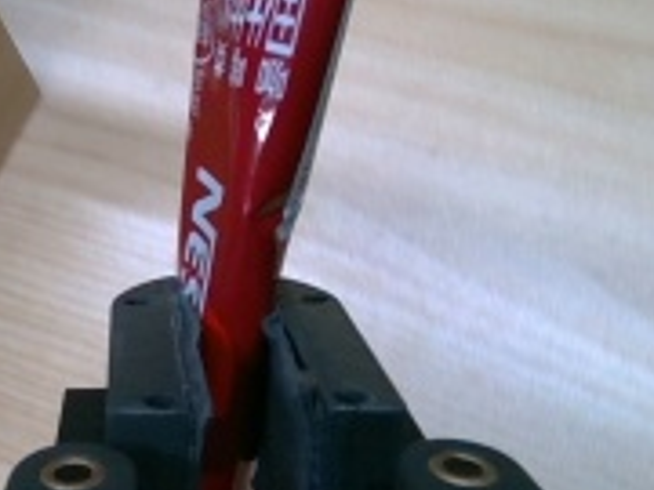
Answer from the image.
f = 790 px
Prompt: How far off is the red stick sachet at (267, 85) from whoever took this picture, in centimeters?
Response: About 8.0 cm

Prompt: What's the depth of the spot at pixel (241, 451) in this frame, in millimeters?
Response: About 92 mm

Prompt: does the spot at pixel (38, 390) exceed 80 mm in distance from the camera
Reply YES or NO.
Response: YES

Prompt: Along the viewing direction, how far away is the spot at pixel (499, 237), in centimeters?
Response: About 20.9 cm

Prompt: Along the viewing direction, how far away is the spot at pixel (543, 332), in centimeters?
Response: About 19.9 cm

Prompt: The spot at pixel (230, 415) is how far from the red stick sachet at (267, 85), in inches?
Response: About 1.5 in

